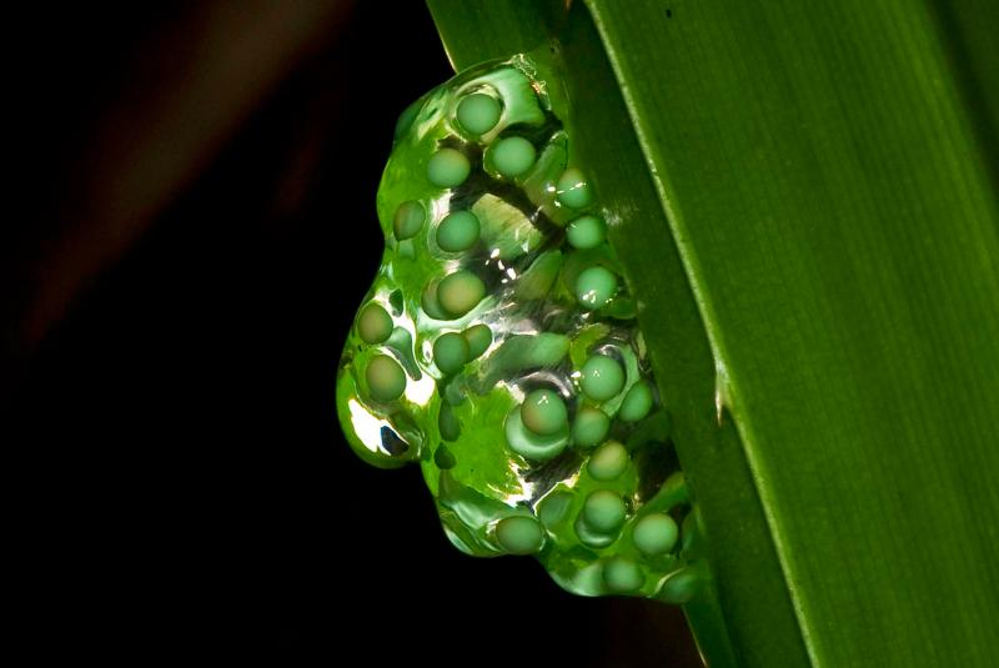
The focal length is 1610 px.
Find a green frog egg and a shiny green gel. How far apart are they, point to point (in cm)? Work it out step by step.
Green frog egg: pixel (532, 440), depth ≈ 8.4 cm
Shiny green gel: pixel (517, 346), depth ≈ 8.5 cm
Difference across the image ≈ 0.5 cm
Depth difference = 8.5 − 8.4 = 0.1 cm
Total distance = √(difference across the image² + depth difference²) = √(0.5² + 0.1²) = 0.5 cm
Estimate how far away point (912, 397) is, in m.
0.073
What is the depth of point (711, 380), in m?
0.073
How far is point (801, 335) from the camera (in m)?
0.072
